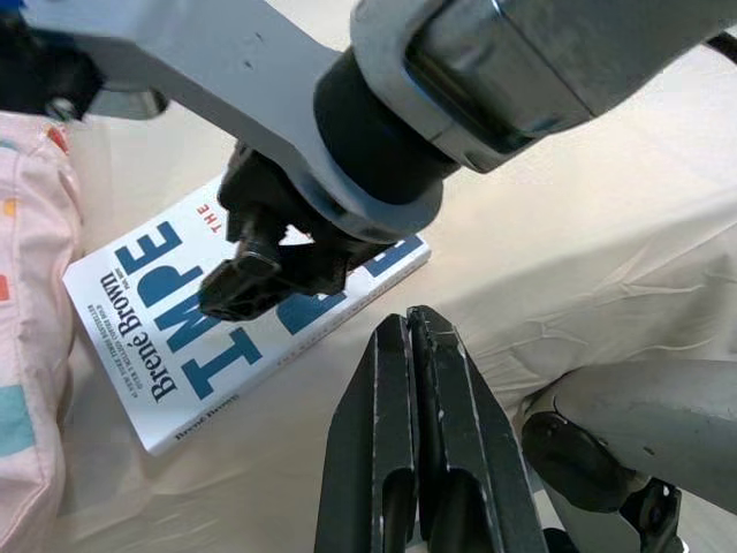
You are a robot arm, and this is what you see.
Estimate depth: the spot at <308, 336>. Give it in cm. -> 26.2 cm
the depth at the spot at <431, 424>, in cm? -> 7.0 cm
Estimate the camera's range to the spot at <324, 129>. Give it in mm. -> 133 mm
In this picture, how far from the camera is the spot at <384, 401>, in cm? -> 7.3 cm
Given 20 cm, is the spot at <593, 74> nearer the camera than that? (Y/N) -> Y
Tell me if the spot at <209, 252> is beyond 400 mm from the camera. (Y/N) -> N
